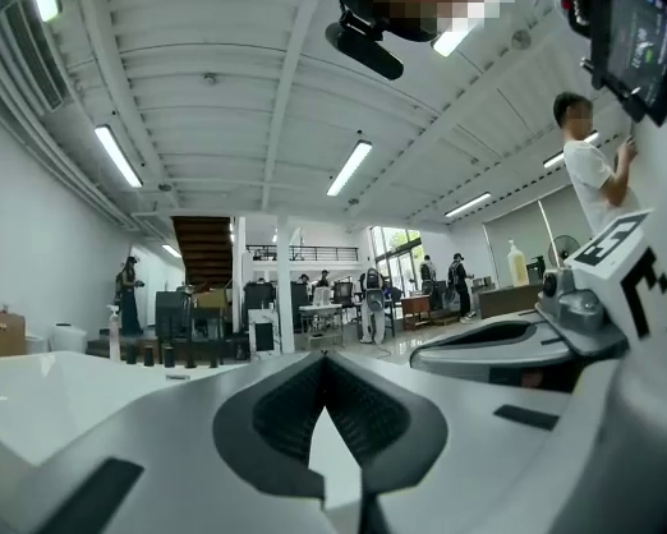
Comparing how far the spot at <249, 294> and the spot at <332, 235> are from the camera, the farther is the spot at <332, 235>.
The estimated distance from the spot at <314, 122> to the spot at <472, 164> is 2.79 m.
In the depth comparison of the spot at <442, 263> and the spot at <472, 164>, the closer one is the spot at <472, 164>.
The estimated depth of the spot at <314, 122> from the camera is 1.88 m.
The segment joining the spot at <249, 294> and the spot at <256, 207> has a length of 1.65 m.
